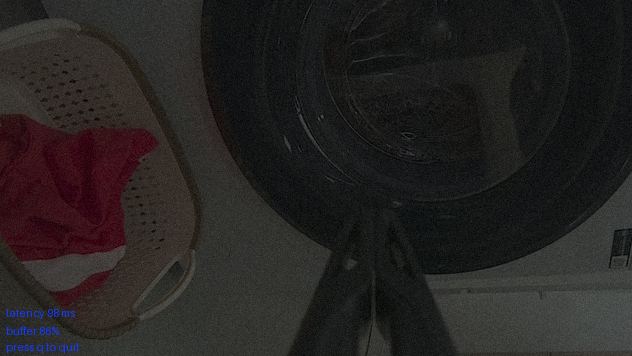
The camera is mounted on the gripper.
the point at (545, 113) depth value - 37.8 cm
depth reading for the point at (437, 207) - 44.0 cm
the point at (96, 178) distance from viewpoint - 40.9 cm
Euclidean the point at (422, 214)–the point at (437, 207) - 1.8 cm
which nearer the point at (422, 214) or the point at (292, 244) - the point at (422, 214)
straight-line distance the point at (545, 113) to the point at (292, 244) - 36.6 cm
